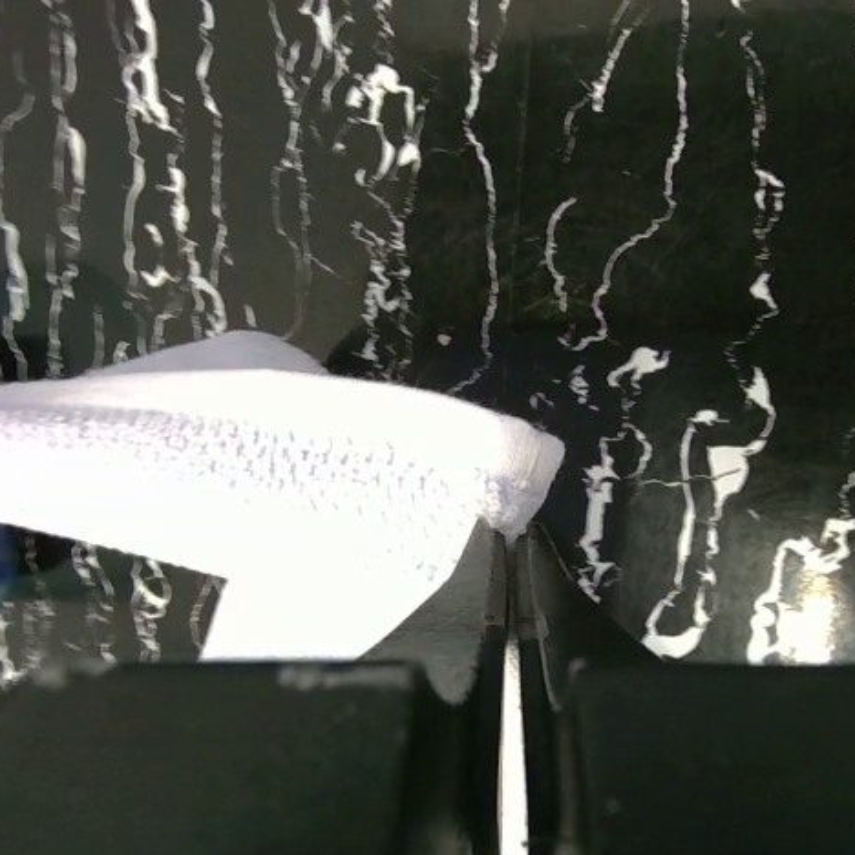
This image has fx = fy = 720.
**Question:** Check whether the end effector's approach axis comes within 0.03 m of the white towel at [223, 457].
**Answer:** No

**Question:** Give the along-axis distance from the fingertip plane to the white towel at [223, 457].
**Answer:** 27 mm

